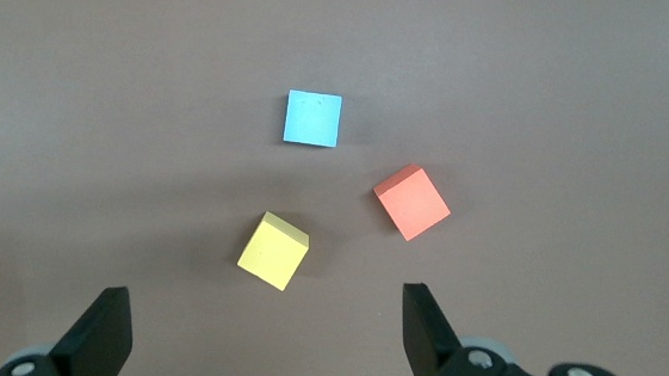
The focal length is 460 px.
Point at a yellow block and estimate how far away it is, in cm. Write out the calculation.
Position in the image: (277, 247)
Edge pixels: (252, 238), (298, 264)
Apparent size = √((298 - 252)² + (264 - 238)²) = 53 px
Actual size ≈ 6.2 cm
Depth = focal length × actual size / apparent size = 460 × 6.2 / 53 = 53.8 cm
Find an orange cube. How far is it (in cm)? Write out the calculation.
Position in the image: (409, 197)
Edge pixels: (390, 215), (433, 186)
Apparent size = √((433 - 390)² + (215 - 186)²) = 52 px
Actual size ≈ 5.9 cm
Depth = focal length × actual size / apparent size = 460 × 5.9 / 52 = 52.2 cm
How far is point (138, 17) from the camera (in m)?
0.59
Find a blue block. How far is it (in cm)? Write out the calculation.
Position in the image: (311, 123)
Edge pixels: (286, 115), (339, 122)
Apparent size = √((339 - 286)² + (122 - 115)²) = 53 px
Actual size ≈ 6.1 cm
Depth = focal length × actual size / apparent size = 460 × 6.1 / 53 = 52.9 cm
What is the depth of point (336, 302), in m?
0.59
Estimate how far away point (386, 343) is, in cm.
59.1
